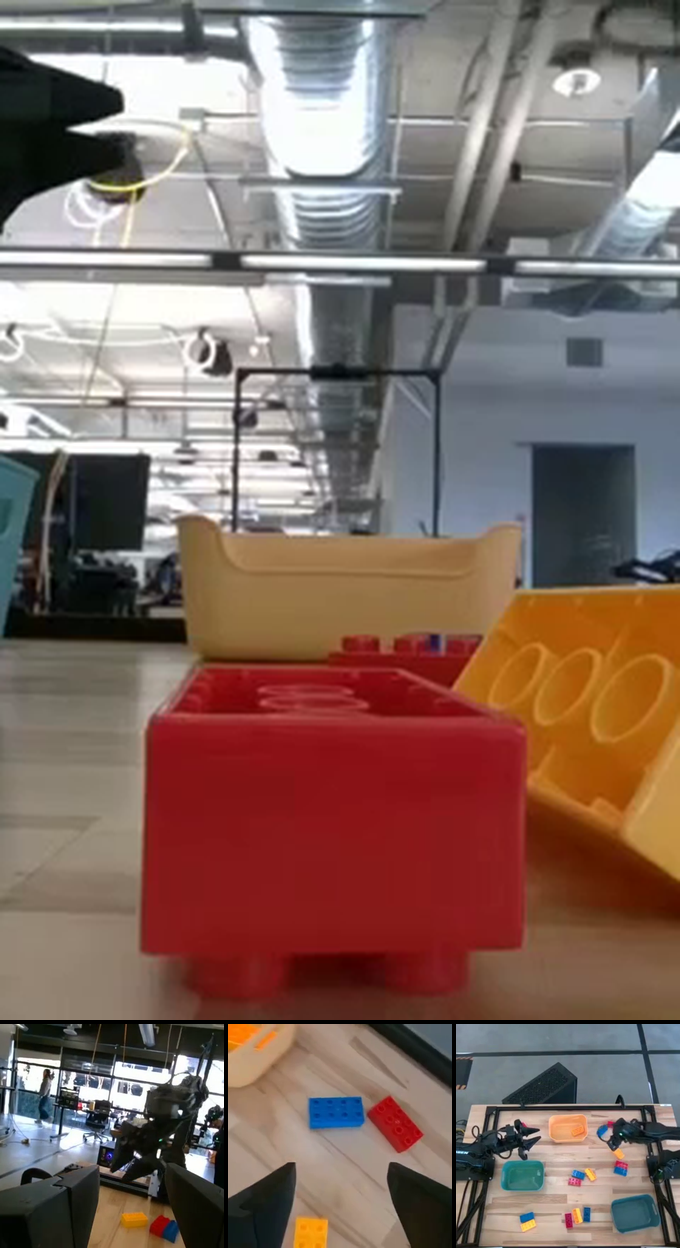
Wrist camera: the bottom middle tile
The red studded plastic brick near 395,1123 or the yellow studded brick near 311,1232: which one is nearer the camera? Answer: The yellow studded brick.
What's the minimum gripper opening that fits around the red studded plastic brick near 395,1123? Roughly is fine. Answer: 4 cm.
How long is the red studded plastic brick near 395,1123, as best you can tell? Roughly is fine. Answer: 6 cm.
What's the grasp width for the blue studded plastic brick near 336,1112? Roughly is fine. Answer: 4 cm.
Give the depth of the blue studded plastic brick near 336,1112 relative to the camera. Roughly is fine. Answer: 23 cm.
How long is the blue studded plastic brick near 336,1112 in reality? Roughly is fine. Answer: 6 cm.
